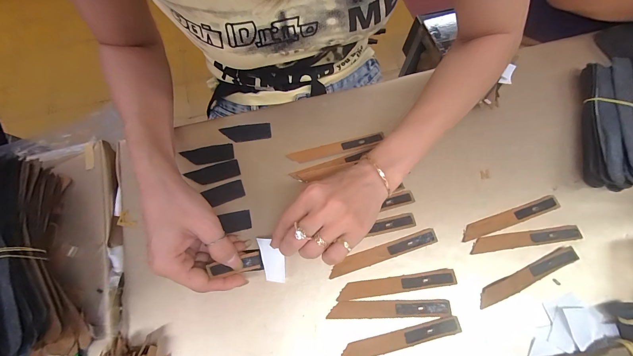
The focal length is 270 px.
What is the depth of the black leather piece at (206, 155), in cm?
34.1
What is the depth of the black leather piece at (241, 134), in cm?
35.5
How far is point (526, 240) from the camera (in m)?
0.307
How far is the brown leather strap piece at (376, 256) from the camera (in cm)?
30.3
